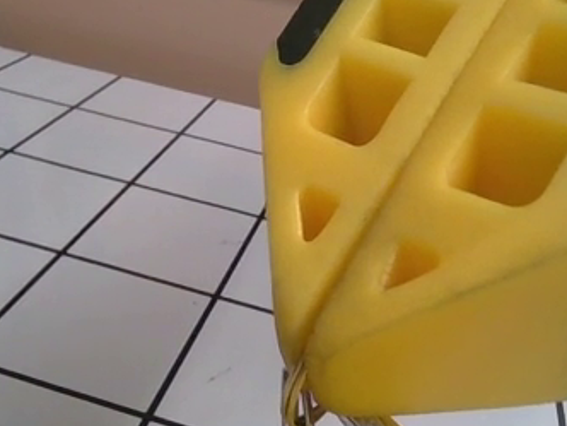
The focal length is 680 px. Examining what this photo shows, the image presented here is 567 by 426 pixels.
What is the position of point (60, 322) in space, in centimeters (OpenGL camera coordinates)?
(-11.9, -5.9, -35.9)

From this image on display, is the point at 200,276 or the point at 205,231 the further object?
the point at 205,231

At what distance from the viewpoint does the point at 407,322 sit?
6.7cm

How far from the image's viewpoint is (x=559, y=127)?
68 mm

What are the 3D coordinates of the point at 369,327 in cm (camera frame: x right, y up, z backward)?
(0.9, -1.2, -6.8)

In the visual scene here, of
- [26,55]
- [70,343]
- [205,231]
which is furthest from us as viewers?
[26,55]

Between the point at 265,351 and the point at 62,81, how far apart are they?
396mm

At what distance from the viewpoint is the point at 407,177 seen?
2.88 inches

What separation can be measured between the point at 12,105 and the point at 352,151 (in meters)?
0.565

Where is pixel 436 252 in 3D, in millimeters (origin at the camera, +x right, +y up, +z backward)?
(15, -4, -68)

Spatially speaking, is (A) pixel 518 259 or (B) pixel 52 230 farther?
(B) pixel 52 230

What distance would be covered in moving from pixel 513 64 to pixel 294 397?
44mm

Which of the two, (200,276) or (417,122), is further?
(200,276)

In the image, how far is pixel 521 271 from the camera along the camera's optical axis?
0.211 ft

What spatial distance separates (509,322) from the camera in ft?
0.225

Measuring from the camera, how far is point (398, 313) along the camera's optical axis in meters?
0.067

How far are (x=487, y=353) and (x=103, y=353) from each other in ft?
0.990

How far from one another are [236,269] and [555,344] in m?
0.359

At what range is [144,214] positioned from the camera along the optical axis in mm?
465

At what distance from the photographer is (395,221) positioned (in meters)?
0.071

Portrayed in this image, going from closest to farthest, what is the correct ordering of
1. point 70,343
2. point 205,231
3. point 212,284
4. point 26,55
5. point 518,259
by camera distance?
point 518,259 → point 70,343 → point 212,284 → point 205,231 → point 26,55

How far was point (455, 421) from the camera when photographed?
1.114 feet
